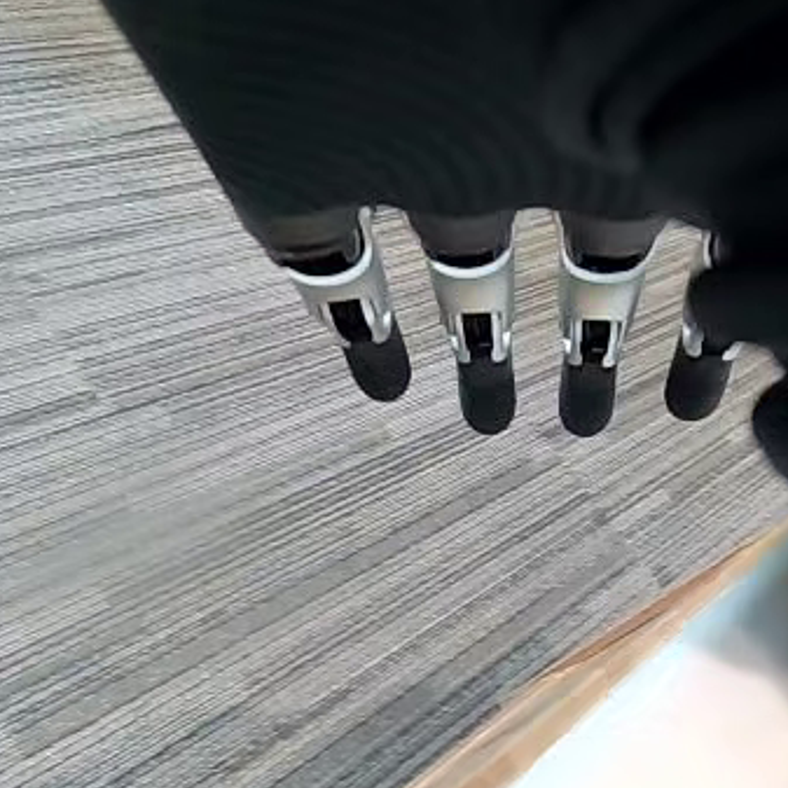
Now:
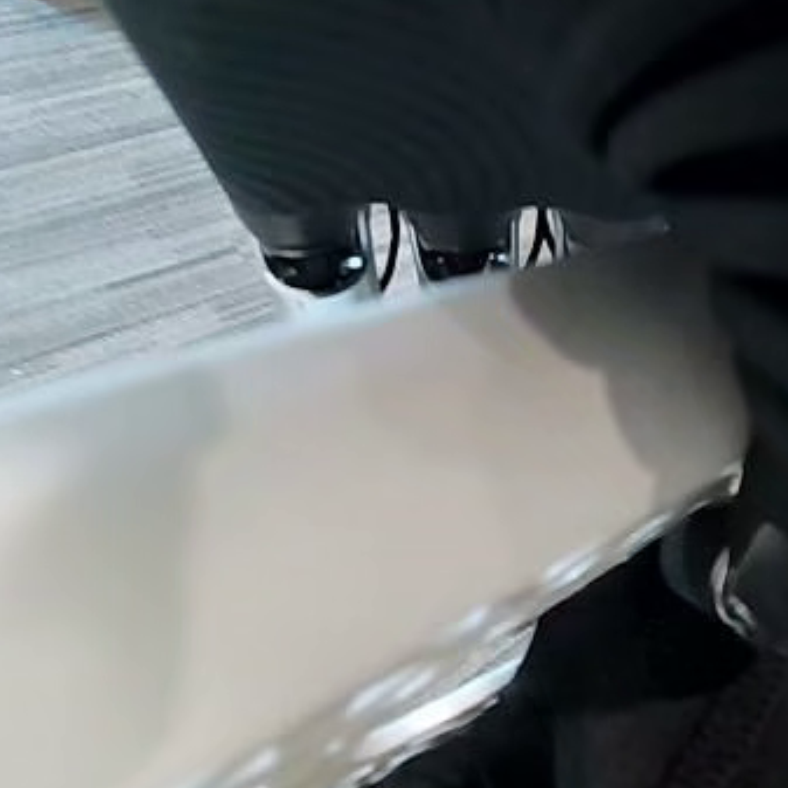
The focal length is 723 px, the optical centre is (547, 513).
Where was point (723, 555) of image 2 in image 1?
on the gripper
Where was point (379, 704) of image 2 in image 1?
out of view
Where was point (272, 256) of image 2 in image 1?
on the gripper
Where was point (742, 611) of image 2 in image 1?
on the gripper
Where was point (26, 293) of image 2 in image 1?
out of view
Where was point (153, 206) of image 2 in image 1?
out of view
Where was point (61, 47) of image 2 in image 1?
out of view
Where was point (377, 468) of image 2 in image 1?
out of view
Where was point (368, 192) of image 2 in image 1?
on the gripper
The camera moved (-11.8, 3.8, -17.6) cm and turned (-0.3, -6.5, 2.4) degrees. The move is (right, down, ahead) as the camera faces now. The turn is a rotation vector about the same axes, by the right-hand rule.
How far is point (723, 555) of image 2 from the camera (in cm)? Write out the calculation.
In image 1: it moves with the camera, so can't triangulate
Depth by eye ≈ 10.0 cm
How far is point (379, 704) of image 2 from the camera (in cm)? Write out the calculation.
In image 1: out of view, so can't triangulate
Depth by eye ≈ 7.9 cm
